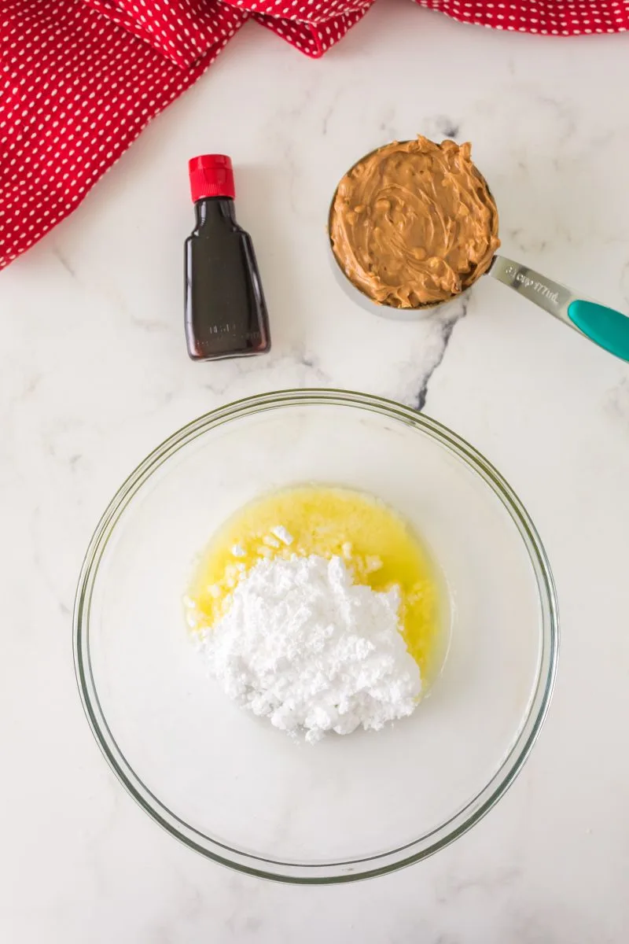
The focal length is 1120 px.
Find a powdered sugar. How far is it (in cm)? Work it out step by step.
Pixel: (313, 650)
Endpoints: (225, 613), (419, 693)
Apparent size = sqrt((419 - 225)^2 + (693 - 613)^2) = 210 px
Real size ≈ 9.6 cm
Depth = focal length * real size / apparent size = 1120 * 9.6 / 210 = 51.2 cm
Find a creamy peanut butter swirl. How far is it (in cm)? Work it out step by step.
Pixel: (413, 223)
Endpoints: (356, 287), (472, 162)
Apparent size = sqrt((472 - 356)^2 + (287 - 162)^2) = 171 px
Real size ≈ 7.8 cm
Depth = focal length * real size / apparent size = 1120 * 7.8 / 171 = 51.1 cm
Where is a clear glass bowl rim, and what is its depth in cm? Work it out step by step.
Pixel: (356, 864)
Endpoints: (277, 392), (356, 879)
Apparent size = sqrt((356 - 277)^2 + (879 - 392)^2) = 493 px
Real size ≈ 23.6 cm
Depth = focal length * real size / apparent size = 1120 * 23.6 / 493 = 53.6 cm
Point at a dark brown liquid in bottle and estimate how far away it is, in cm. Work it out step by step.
Pixel: (222, 287)
Endpoints: (212, 197), (229, 355)
Apparent size = sqrt((229 - 212)^2 + (355 - 197)^2) = 159 px
Real size ≈ 7.6 cm
Depth = focal length * real size / apparent size = 1120 * 7.6 / 159 = 53.5 cm
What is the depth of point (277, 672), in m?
0.511
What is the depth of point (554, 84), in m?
0.554
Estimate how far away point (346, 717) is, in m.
0.519
